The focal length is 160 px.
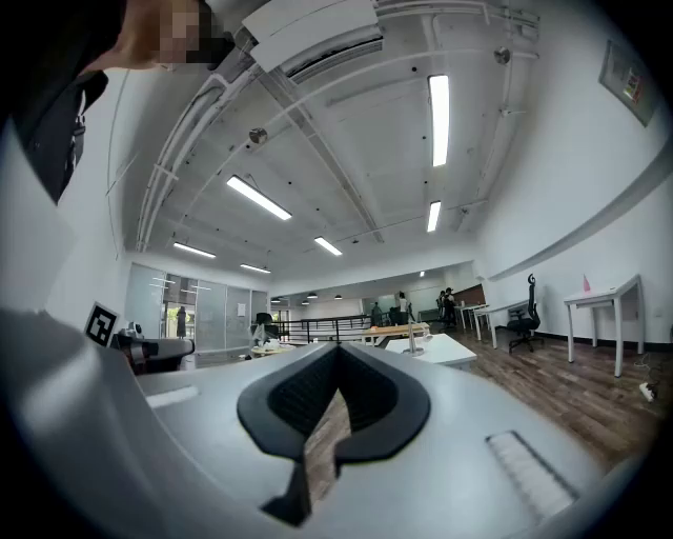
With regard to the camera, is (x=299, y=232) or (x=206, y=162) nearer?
(x=206, y=162)

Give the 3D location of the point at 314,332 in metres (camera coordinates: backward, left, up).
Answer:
(-5.778, 0.974, -2.569)

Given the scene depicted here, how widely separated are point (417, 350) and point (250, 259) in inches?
269.37

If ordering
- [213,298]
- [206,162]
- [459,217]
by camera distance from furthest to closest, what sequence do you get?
[213,298]
[459,217]
[206,162]

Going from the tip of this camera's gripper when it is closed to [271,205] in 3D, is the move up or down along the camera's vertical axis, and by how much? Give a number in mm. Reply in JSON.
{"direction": "up", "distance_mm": 1001}

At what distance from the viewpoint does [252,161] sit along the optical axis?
223.3 centimetres

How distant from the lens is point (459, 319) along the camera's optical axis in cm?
496.4

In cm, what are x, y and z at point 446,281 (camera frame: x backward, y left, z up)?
(-514.8, -388.8, -59.2)

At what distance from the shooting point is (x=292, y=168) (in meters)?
2.532

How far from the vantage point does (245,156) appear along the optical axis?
2099mm

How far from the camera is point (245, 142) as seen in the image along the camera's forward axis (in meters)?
1.386

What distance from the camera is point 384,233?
476.1 centimetres

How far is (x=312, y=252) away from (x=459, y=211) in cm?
520.4

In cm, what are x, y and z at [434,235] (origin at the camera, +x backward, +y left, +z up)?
(-453.1, -299.5, 95.6)

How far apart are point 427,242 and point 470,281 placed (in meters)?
2.256

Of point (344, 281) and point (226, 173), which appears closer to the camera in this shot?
point (226, 173)

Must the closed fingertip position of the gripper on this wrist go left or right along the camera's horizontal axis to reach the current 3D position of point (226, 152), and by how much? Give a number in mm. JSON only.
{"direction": "left", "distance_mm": 1847}

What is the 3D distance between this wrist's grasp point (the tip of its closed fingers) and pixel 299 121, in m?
2.554

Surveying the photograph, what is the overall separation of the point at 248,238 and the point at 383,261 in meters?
4.496

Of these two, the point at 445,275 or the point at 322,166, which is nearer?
the point at 322,166

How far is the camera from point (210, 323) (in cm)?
424.1

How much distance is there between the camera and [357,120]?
1707 millimetres

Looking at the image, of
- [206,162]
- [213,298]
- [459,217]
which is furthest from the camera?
[213,298]

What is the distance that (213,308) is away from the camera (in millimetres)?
4458

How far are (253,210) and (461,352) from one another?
4397mm

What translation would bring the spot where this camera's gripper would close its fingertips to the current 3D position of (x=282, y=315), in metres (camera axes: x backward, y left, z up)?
(-6.057, 2.389, -2.010)

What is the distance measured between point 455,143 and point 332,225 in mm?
3486
